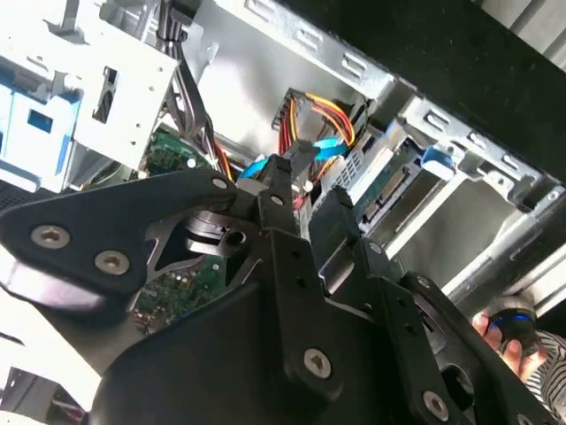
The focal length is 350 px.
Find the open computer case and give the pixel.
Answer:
(292,53)

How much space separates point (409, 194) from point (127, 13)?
16.8 cm

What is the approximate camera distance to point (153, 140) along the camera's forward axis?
32.8 cm

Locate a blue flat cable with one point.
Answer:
(329,146)

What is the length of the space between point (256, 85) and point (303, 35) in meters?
0.183

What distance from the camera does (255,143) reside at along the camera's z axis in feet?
1.133

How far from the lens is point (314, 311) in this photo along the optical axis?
0.075m

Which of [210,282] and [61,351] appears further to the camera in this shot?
[210,282]

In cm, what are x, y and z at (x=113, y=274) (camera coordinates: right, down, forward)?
(-3.2, 1.2, 6.6)

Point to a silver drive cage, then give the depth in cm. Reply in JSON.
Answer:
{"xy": [116, 62], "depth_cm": 15.6}

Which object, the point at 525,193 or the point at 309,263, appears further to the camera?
the point at 525,193

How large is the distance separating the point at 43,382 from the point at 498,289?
0.397m

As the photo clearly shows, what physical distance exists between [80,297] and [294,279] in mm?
44

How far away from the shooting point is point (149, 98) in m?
0.164

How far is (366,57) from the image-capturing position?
0.144m

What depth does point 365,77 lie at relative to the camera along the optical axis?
0.150 m

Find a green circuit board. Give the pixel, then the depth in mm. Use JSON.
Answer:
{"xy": [169, 155], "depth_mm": 336}

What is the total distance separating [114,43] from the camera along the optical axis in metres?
0.152

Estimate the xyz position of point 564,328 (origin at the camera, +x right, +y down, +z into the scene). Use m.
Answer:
(0.570, 0.237, 0.697)

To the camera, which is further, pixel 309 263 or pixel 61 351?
pixel 309 263

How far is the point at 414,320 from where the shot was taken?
88mm
